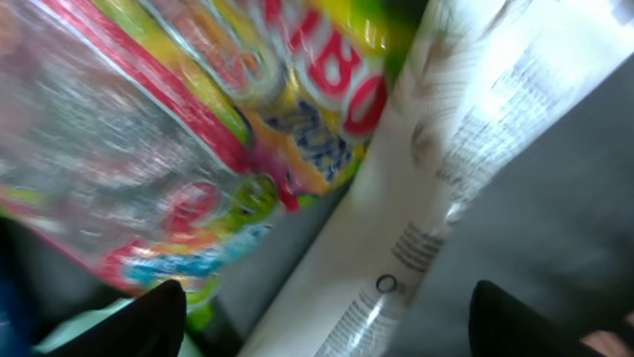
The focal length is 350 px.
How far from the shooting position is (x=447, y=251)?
151 millimetres

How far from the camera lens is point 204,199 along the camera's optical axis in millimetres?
117

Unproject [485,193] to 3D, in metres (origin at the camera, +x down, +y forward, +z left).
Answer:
(0.006, 0.144, -0.070)

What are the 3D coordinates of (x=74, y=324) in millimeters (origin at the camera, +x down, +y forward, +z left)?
(60, 145, 100)

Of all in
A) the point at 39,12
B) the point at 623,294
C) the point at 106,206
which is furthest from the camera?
the point at 623,294

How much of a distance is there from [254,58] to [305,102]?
2.0 cm

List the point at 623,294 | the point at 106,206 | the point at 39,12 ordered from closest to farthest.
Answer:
1. the point at 39,12
2. the point at 106,206
3. the point at 623,294

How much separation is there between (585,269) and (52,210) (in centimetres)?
21.4

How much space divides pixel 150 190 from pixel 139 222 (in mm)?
13

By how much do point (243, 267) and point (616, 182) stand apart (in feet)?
0.531

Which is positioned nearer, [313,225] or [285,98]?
[285,98]

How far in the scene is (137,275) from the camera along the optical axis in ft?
0.425

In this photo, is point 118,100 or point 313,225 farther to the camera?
point 313,225

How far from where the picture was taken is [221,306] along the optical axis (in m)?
0.160

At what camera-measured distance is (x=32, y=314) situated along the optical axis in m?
0.153

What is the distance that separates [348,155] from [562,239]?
106 mm

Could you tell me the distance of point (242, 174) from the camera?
115 millimetres

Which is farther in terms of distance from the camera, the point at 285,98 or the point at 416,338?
the point at 416,338

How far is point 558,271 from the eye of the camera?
0.500 ft

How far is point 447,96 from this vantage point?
0.097 m

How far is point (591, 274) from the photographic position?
0.498 ft

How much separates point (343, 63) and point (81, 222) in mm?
102

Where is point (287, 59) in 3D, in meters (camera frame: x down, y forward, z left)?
(-0.034, 0.099, 0.008)
